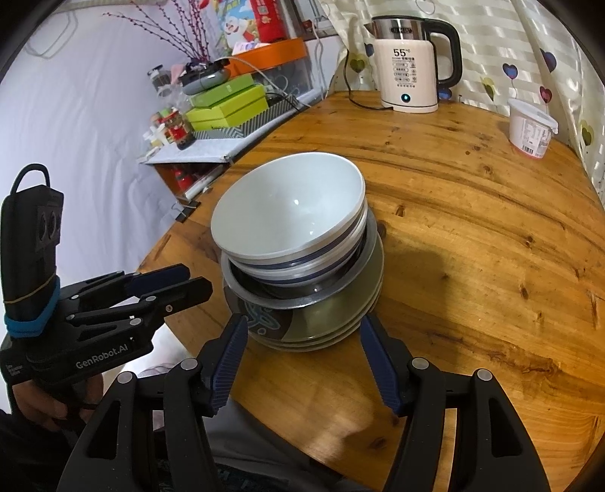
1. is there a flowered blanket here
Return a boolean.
False
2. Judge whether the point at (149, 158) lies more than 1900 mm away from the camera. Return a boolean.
False
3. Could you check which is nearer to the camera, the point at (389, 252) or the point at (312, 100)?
The point at (389, 252)
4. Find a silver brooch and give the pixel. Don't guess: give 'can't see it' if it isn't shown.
can't see it
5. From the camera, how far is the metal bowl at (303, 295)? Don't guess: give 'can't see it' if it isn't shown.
151 mm
